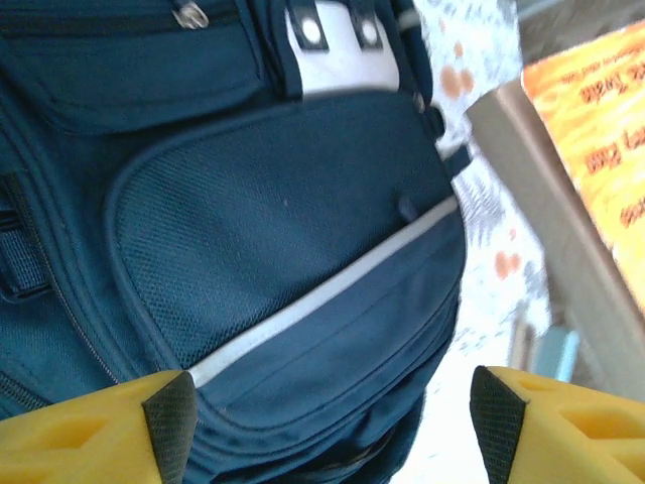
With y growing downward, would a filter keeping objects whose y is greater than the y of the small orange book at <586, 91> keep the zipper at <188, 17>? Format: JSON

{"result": "no"}

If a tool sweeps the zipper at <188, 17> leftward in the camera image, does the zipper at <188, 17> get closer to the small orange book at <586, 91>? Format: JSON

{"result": "no"}

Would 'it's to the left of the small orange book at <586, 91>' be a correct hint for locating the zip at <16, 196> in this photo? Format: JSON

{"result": "yes"}

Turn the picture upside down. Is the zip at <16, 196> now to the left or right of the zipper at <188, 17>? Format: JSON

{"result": "right"}

